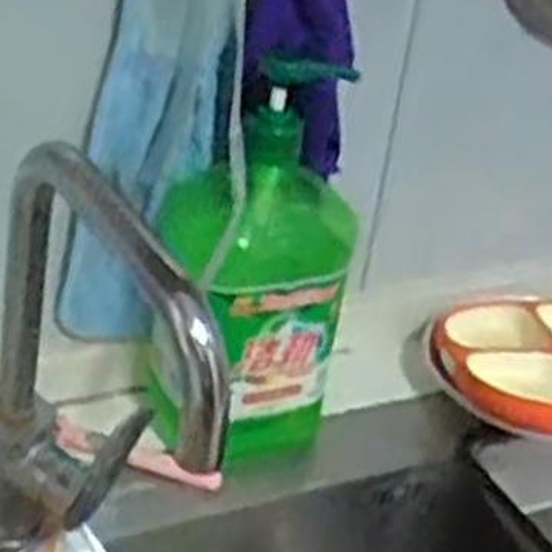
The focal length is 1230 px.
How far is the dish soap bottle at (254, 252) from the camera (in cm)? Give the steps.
Edges: (269, 57), (241, 462)
Actual span: about 29.0 cm
Apparent span = sqrt((269 - 241)^2 + (462 - 57)^2) = 406 px
Distance from the camera = focal length * actual span / apparent span = 1230 * 29.0 / 406 = 87.9 cm
